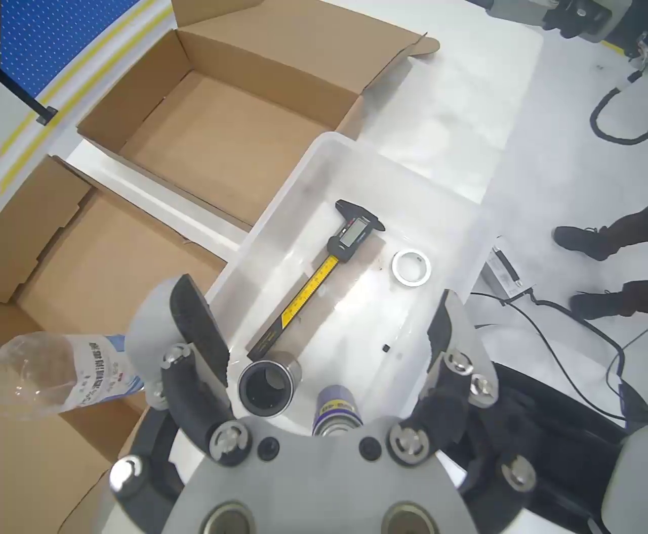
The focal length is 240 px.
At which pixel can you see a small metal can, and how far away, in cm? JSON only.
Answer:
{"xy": [338, 409], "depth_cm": 19.7}

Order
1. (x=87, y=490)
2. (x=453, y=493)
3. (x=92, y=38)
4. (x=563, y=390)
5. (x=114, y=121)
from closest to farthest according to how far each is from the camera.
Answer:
(x=453, y=493) < (x=87, y=490) < (x=114, y=121) < (x=563, y=390) < (x=92, y=38)

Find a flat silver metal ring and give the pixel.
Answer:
(410, 268)

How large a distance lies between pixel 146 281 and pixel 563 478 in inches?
42.27

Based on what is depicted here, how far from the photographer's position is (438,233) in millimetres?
286

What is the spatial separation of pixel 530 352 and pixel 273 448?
85.0 cm

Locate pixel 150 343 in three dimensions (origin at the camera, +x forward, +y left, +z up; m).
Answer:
(0.085, 0.061, -0.024)

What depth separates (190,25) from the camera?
33.6 centimetres

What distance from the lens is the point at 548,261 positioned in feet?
3.32

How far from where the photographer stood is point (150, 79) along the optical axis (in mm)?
346

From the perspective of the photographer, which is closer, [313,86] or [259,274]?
[259,274]

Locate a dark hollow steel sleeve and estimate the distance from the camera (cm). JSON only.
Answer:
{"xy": [269, 385], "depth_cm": 24.1}

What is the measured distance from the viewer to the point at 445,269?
0.31 m

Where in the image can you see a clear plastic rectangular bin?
(282, 196)

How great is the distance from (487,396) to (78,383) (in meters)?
0.26

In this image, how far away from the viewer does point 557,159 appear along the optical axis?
3.735ft

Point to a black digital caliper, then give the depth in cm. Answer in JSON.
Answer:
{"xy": [325, 273], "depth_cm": 29.9}

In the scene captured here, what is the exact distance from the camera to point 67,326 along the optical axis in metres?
0.30

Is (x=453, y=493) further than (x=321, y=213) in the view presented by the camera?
No

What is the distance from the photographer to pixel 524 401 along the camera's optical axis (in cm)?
67.0

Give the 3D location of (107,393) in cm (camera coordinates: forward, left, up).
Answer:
(20.7, 19.3, -10.5)

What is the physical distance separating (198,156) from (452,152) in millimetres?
377
